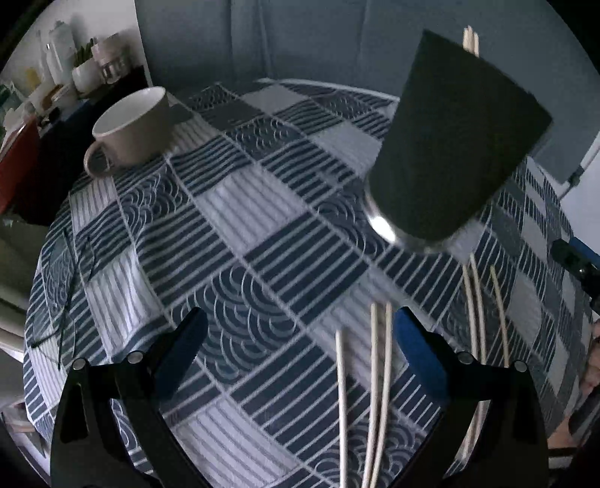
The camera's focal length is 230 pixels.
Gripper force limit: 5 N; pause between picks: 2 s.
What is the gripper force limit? 5 N
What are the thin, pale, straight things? thin sticks, like chopsticks
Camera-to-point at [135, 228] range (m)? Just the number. 0.180
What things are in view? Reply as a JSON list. ["mug", "dark cylindrical container", "thin sticks", "patterned tablecloth", "grey panel", "gripper fingers", "bottles and jars"]
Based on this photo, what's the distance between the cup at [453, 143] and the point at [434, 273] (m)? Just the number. 0.120
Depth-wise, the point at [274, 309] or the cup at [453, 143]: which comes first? cup at [453, 143]
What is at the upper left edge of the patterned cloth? a light-coloured mug
